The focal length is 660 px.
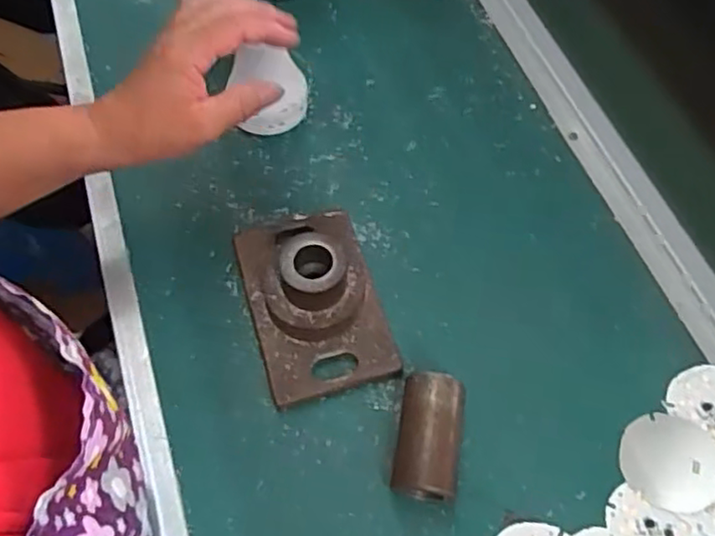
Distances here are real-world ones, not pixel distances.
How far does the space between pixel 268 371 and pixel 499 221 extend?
0.215 metres

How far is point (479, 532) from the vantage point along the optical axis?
0.399m

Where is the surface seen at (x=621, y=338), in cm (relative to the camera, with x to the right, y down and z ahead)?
(18.8, 5.0, 46.6)

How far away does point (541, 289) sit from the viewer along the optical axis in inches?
19.18

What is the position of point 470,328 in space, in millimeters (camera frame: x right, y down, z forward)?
(81, 43, 468)

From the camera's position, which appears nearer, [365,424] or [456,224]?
[365,424]

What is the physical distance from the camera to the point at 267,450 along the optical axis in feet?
1.379

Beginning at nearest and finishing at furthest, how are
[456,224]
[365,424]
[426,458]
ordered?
[426,458]
[365,424]
[456,224]

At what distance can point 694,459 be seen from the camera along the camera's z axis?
1.370 feet

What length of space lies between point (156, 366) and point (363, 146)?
240mm

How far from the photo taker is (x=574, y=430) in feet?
1.421

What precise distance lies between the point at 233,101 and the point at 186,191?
0.131m

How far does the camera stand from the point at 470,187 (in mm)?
526

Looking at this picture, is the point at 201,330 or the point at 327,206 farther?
the point at 327,206

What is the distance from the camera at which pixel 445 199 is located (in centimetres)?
52.0

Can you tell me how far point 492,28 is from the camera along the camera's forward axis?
24.23 inches

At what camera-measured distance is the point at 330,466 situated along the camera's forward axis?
416mm

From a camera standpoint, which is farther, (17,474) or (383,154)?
(383,154)

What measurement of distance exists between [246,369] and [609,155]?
0.342 metres

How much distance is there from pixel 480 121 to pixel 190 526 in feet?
1.263

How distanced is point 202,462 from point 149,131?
0.685ft

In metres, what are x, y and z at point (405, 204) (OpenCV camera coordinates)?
(0.038, -0.050, 0.518)

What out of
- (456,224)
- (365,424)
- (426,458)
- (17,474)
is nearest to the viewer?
(17,474)
